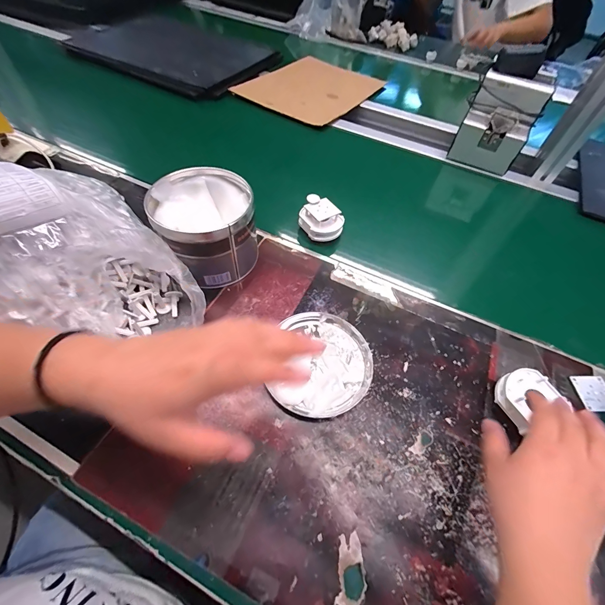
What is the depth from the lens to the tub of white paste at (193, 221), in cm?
41.6
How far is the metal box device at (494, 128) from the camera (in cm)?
62.0
